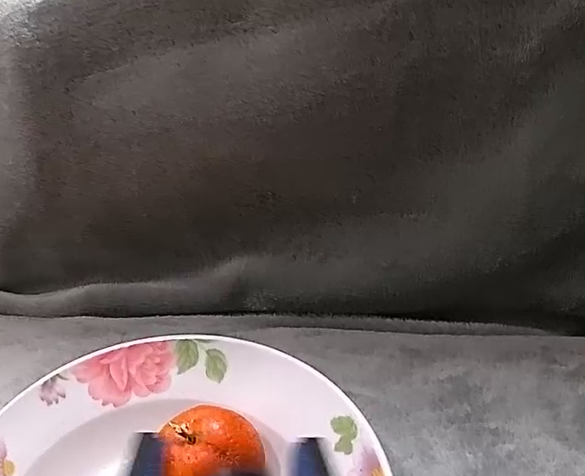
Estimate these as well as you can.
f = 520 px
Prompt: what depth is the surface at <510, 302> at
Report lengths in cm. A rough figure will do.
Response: Estimated at 24 cm.

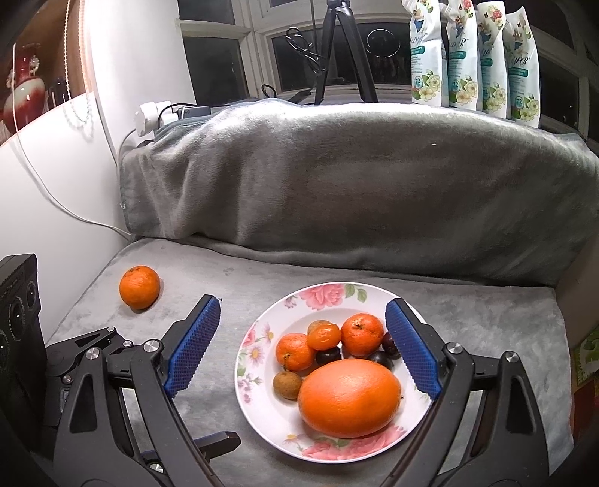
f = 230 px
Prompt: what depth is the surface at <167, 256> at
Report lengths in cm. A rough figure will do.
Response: Estimated at 39 cm.

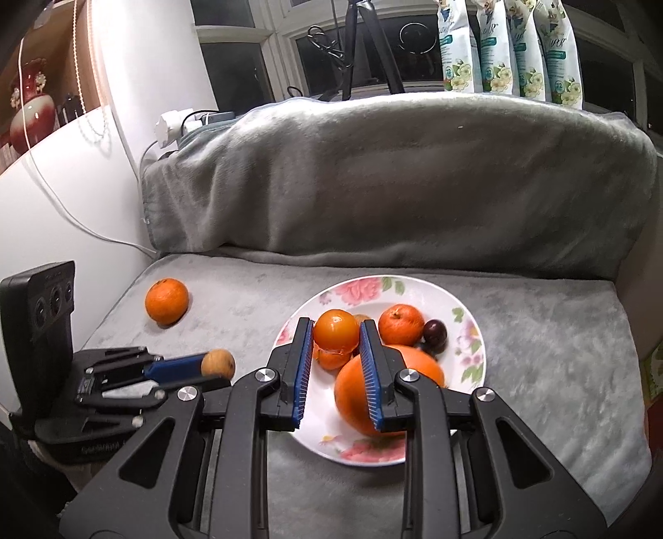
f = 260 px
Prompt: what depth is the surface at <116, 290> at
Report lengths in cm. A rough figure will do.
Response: Estimated at 40 cm.

